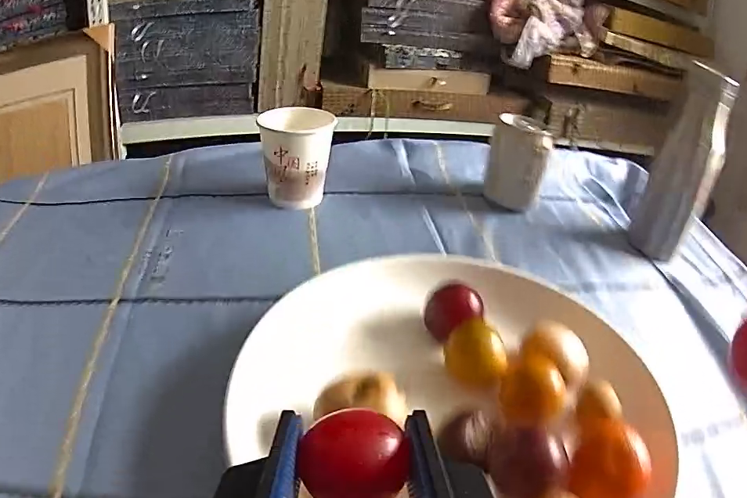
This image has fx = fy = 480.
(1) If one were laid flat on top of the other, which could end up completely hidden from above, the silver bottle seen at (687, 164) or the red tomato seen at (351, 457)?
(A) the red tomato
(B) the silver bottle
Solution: (A) the red tomato
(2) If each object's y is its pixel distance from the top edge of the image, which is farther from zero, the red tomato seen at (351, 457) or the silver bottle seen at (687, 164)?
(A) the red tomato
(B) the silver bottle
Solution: (A) the red tomato
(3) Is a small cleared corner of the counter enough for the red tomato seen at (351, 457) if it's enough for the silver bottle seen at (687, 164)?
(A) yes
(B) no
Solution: (A) yes
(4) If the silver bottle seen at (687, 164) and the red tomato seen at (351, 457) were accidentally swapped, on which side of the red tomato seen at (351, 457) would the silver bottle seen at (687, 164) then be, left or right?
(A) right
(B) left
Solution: (B) left
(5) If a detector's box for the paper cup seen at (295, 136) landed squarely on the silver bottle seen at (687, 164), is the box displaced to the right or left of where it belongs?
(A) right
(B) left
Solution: (A) right
